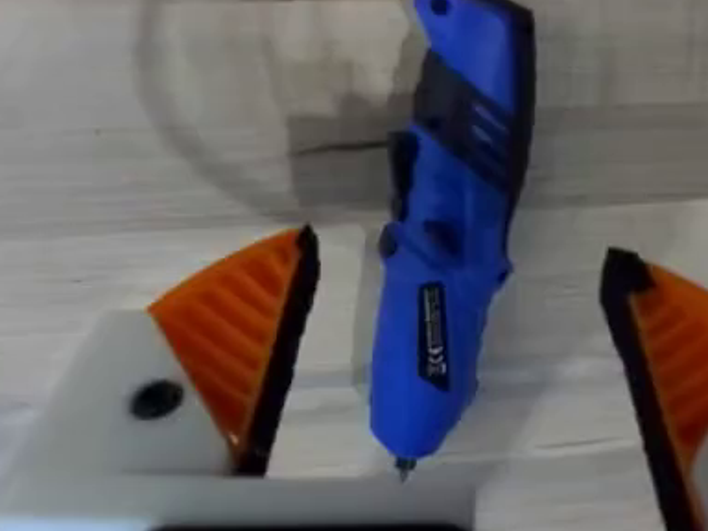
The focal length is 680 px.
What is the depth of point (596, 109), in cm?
28.3
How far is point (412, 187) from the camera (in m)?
0.255
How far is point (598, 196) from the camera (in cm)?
30.0
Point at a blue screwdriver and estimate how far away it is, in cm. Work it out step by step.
Location: (460, 146)
Opposite edges: (389, 222), (505, 241)
Apparent size = √((505 - 389)² + (241 - 222)²) = 118 px
Actual size ≈ 4.6 cm
Distance = focal length × actual size / apparent size = 680 × 4.6 / 118 = 26.5 cm
